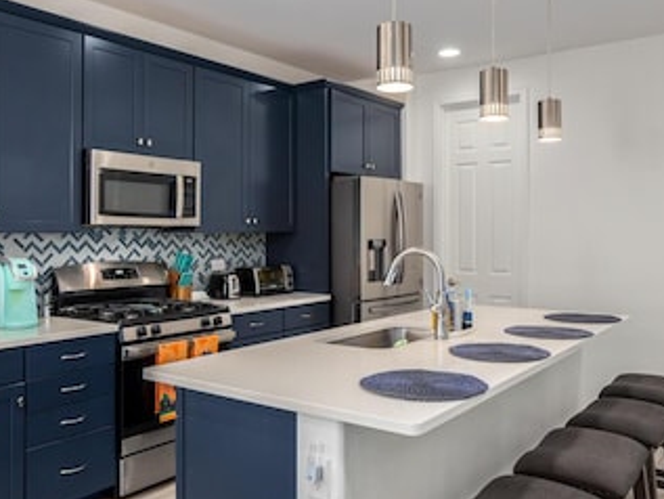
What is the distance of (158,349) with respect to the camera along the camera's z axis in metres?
3.30

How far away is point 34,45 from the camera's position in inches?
126

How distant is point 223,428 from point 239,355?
0.36 m

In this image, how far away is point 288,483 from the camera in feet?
6.11

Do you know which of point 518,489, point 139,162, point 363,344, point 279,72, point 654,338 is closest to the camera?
point 518,489

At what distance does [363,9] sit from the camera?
383 centimetres

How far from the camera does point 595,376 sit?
4634mm

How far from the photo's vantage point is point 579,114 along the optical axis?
4650 mm

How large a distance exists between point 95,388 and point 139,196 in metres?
1.13

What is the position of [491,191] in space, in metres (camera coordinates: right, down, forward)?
(1.30, -0.47, 5.17)

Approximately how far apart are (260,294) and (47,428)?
192cm

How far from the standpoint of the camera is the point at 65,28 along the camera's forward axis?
3.32 m

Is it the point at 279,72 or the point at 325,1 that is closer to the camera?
the point at 325,1

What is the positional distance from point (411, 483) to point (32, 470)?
5.92 feet

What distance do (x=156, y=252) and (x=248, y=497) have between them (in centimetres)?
246

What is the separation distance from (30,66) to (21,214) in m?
0.74

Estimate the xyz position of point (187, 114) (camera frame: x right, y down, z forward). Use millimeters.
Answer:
(-901, -848, 3989)

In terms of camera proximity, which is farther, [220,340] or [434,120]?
[434,120]

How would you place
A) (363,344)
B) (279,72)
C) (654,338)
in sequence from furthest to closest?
(279,72) > (654,338) > (363,344)

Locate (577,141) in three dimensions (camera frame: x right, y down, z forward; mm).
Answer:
(1815, -802, 4671)

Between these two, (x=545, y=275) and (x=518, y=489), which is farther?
(x=545, y=275)

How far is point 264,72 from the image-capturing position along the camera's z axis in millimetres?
5000

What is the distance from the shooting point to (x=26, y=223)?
126 inches
